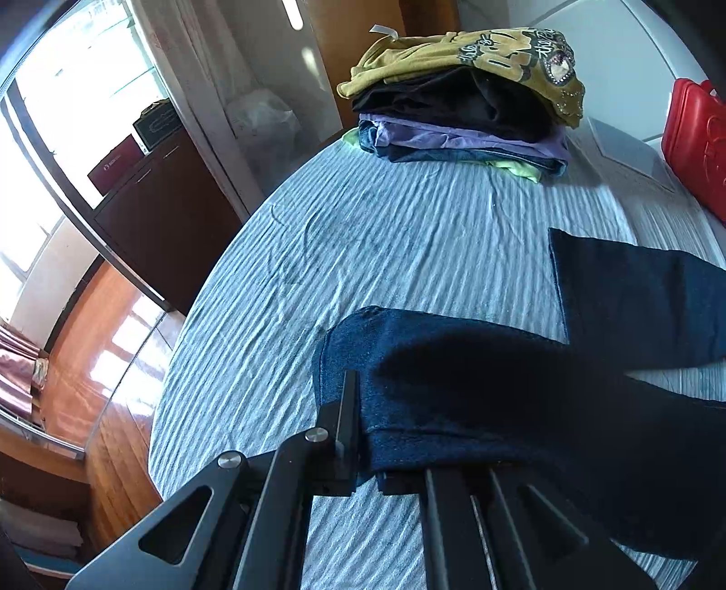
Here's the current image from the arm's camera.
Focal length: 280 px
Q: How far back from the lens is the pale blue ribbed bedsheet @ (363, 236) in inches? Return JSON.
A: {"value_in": 10.4}
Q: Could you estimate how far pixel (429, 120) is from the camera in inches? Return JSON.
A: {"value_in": 10.6}
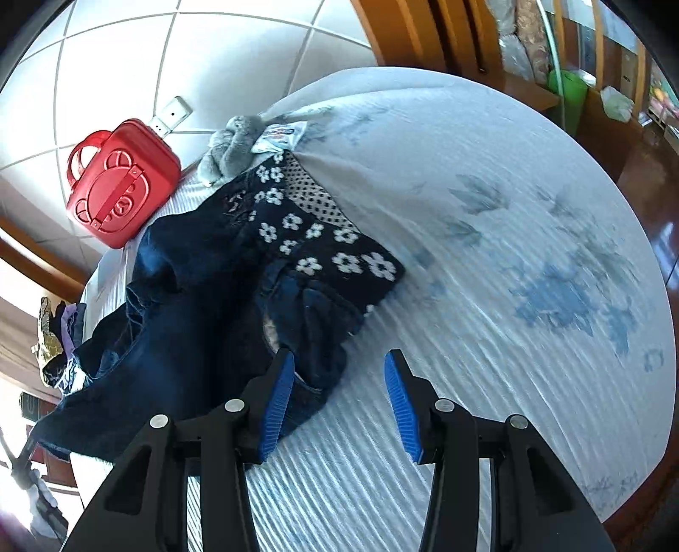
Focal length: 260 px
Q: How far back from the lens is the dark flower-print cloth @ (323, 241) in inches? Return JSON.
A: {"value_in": 8.4}
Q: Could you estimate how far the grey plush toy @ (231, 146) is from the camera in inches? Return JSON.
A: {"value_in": 14.9}
